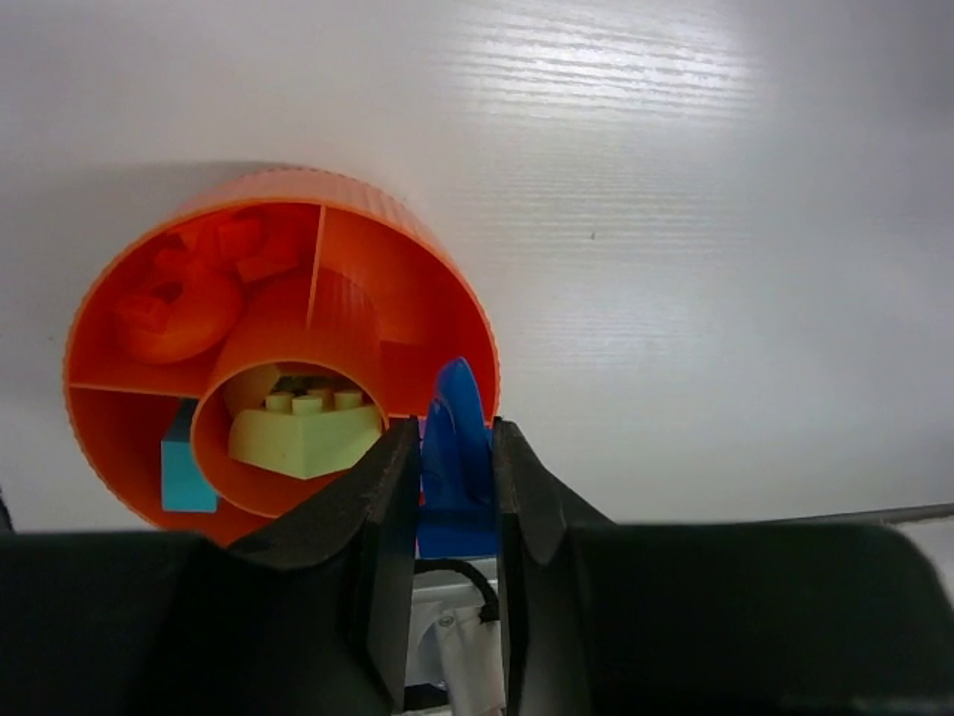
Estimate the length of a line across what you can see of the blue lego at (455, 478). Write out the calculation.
Real span ≈ 4.7 cm
Edge pixels: (452, 361), (458, 557)
Apparent span = sqrt((458 - 452)^2 + (557 - 361)^2) = 196 px
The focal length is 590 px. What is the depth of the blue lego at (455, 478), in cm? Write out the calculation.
Depth = focal length * real span / apparent span = 590 * 4.7 / 196 = 14.1 cm
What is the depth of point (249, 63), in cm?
23.8
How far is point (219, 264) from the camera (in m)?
0.227
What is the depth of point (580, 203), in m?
0.294
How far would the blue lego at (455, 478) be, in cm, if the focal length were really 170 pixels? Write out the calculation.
Depth = focal length * real span / apparent span = 170 * 4.7 / 196 = 4.1 cm
